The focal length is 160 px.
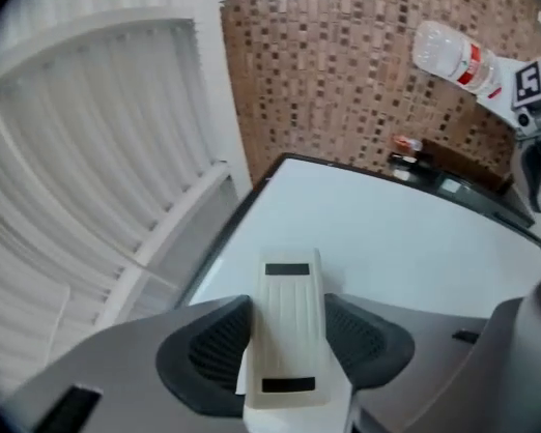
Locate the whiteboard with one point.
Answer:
(410, 244)

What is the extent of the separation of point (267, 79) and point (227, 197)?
5.695ft

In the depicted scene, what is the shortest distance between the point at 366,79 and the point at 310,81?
0.364m

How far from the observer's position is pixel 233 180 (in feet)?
6.583

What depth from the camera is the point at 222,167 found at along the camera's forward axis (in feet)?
6.115

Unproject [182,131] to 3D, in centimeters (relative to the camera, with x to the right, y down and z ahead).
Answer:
(-86.7, -82.1, 132.8)

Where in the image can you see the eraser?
(287, 332)

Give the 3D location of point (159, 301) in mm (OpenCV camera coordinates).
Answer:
(-1375, 1037, 1594)

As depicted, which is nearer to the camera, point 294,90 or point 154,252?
point 294,90

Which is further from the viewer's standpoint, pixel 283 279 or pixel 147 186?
pixel 147 186

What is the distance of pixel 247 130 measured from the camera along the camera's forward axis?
134.2 cm

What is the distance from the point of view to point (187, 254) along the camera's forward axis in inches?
74.13

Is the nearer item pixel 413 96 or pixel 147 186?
pixel 413 96

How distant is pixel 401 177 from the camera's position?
3.099 ft

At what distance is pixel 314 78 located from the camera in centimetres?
79.7

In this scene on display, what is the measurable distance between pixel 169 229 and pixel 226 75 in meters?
1.445

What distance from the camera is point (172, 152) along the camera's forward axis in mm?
1320

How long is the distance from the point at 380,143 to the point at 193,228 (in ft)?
6.991

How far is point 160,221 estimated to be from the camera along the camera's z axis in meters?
1.416
